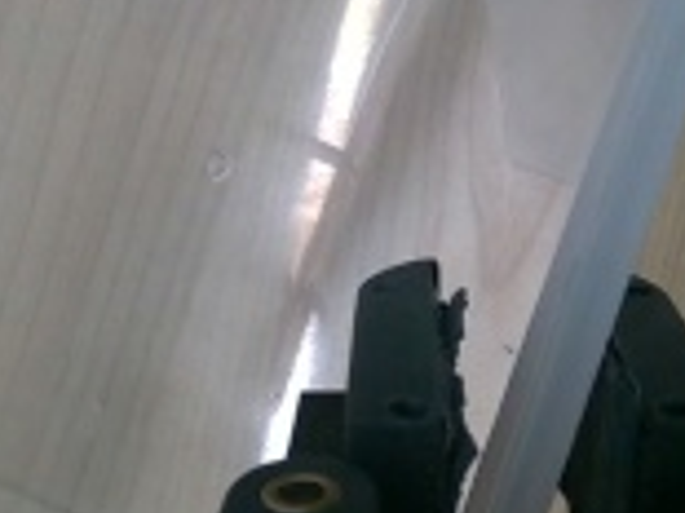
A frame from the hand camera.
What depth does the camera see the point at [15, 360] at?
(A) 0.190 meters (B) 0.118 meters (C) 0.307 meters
A
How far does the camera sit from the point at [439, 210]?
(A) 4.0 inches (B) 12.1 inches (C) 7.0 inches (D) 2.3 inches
C
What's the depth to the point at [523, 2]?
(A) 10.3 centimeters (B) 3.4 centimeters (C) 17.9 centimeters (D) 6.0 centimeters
C
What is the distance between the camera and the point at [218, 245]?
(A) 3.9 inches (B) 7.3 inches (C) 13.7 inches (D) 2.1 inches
B
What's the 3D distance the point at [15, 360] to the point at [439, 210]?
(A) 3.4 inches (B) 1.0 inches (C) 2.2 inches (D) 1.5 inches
A
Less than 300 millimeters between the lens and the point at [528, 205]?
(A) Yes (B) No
A
